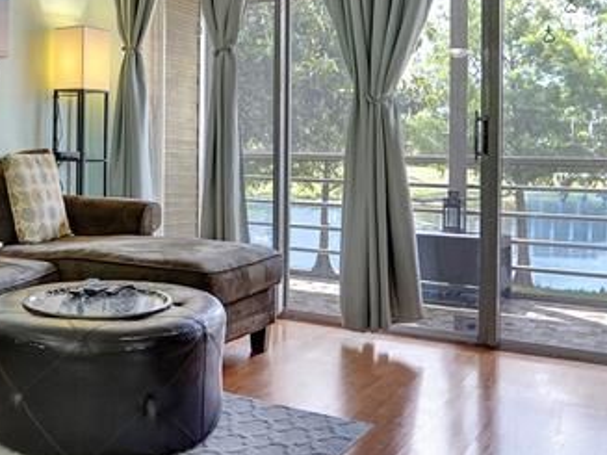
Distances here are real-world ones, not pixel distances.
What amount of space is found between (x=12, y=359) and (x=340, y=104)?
2.57 m

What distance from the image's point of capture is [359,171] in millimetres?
4122

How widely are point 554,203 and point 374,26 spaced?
50.0 inches

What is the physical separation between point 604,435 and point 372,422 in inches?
31.8

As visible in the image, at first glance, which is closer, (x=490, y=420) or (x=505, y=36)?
(x=490, y=420)

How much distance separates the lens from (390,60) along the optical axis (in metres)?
4.04

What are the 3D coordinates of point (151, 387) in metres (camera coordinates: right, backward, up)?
(-0.48, -2.36, -0.49)

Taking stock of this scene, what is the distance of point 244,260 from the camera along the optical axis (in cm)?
355

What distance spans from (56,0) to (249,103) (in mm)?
1461

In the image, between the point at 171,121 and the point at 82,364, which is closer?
the point at 82,364

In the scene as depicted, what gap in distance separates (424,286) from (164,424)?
219 cm

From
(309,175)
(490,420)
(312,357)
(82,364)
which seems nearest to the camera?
(82,364)

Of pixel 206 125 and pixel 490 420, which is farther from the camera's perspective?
pixel 206 125

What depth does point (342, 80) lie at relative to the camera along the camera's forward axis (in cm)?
429

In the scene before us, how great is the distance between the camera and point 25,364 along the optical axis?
2283 mm

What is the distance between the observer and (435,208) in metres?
4.20

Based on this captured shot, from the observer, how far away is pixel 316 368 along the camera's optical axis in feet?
11.7

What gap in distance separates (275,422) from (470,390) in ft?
3.14

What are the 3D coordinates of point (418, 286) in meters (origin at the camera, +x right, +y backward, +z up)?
(0.57, -4.10, -0.29)

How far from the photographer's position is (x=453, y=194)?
416 centimetres

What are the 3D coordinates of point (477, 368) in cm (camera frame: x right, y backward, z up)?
(77, -373, -63)

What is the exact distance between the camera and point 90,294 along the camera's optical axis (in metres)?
2.64

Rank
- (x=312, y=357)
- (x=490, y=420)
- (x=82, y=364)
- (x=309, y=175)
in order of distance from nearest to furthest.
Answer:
(x=82, y=364) < (x=490, y=420) < (x=312, y=357) < (x=309, y=175)
